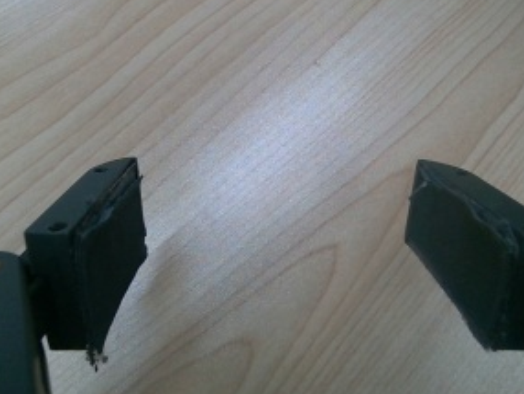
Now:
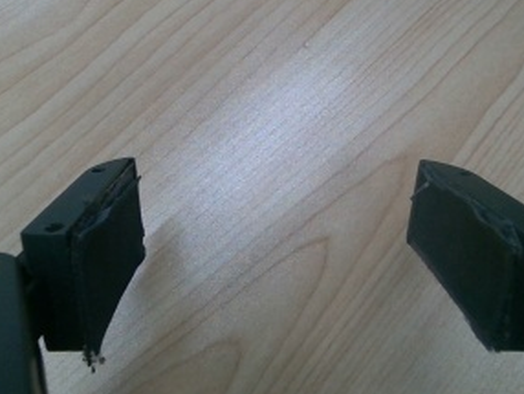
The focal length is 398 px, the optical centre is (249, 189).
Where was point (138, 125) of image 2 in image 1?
[157, 135]
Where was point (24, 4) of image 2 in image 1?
[52, 19]
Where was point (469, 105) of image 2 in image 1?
[472, 122]
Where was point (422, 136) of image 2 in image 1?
[426, 151]
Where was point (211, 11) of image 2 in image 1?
[228, 29]
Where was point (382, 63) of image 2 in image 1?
[389, 81]
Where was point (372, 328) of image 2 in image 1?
[378, 332]
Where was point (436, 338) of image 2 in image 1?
[439, 342]
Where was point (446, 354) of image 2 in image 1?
[448, 358]
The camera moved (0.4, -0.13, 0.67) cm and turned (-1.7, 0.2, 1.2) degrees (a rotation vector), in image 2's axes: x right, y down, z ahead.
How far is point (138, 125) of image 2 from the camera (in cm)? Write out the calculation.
In image 1: (157, 135)
Lens distortion: small
Without the rotation = (157, 135) rotated by (1.7, -0.2, -1.2) degrees = (154, 125)
Shift in x = 154 - 138 = 16 px
Pixels from centre = 154 - 249 = -95 px
Depth = (focal length * move right - pixels from centre * move ahead) / shift = (398 * 0.4 - (-95) * 0.67) / 16 = (159.2 - (-63.65)) / 16 = 222.85 / 16 = 13.9 cm
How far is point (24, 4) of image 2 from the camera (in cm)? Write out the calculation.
In image 1: (52, 19)
Lens distortion: small
Without the rotation = (52, 19) rotated by (1.7, -0.2, -1.2) degrees = (44, 9)
Shift in x = 44 - 24 = 20 px
Pixels from centre = 44 - 249 = -205 px
Depth = (focal length * move right - pixels from centre * move ahead) / shift = (398 * 0.4 - (-205) * 0.67) / 20 = (159.2 - (-137.35)) / 20 = 296.55 / 20 = 14.8 cm
